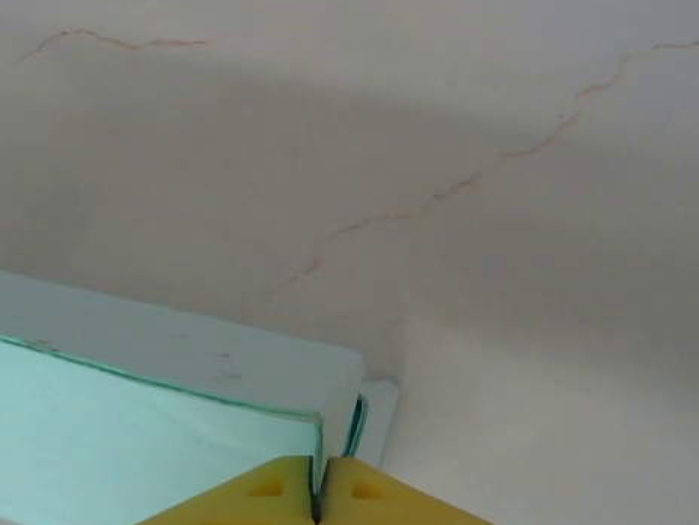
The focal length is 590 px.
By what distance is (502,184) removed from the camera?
0.22 m

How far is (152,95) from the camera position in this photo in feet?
0.80

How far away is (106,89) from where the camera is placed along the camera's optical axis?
248mm

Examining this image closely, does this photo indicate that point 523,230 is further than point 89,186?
No

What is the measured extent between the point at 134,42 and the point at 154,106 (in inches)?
1.28

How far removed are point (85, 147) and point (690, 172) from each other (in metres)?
0.23

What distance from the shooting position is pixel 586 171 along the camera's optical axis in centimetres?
21.5

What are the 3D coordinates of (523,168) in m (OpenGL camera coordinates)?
(0.062, 0.034, -0.218)

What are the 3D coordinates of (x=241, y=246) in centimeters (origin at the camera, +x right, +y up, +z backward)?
(-4.1, 0.6, -22.5)

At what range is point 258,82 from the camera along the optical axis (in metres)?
0.24

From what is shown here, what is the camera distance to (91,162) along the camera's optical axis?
241 mm

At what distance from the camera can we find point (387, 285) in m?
0.21

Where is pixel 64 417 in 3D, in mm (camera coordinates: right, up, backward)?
(-61, -33, -120)

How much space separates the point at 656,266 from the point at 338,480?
165mm

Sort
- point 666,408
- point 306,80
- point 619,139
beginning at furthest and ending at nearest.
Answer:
1. point 306,80
2. point 619,139
3. point 666,408

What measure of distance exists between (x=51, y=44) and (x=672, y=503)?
298 millimetres

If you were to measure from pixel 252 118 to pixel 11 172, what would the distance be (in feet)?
0.36

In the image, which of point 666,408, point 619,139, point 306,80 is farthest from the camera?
point 306,80

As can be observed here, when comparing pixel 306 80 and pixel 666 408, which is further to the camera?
pixel 306 80

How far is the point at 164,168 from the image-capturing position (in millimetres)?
236

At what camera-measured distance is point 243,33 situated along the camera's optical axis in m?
0.24

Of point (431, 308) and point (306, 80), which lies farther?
point (306, 80)

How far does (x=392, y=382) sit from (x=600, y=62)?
0.455ft
